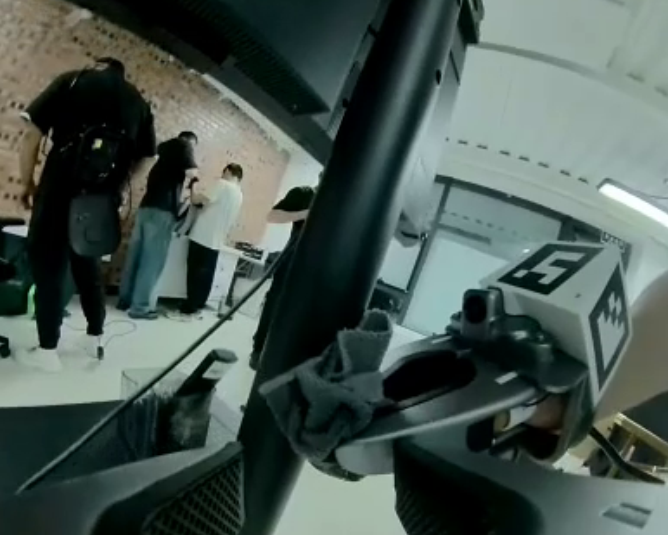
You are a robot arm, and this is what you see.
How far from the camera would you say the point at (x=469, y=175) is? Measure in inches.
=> about 129.8 in
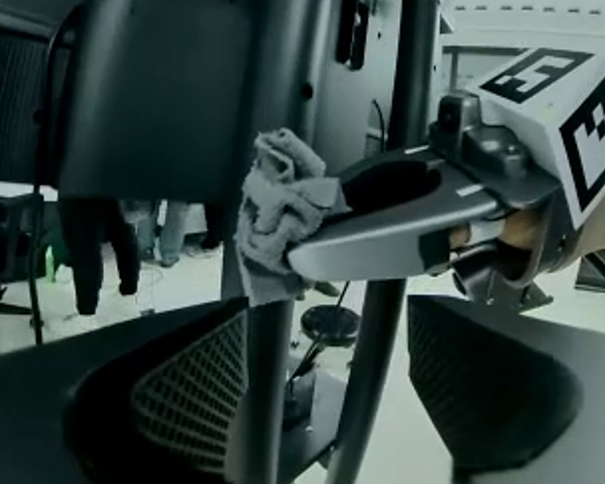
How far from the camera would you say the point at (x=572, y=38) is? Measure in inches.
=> about 79.4 in
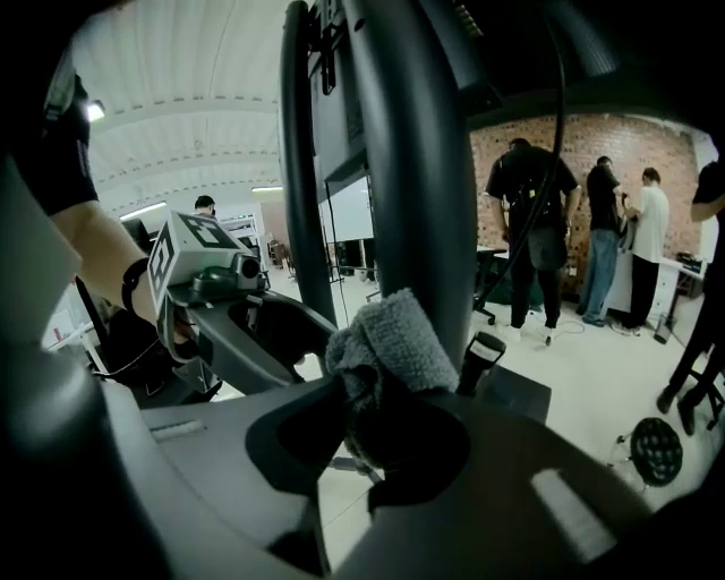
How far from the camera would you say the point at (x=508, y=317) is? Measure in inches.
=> about 58.3 in
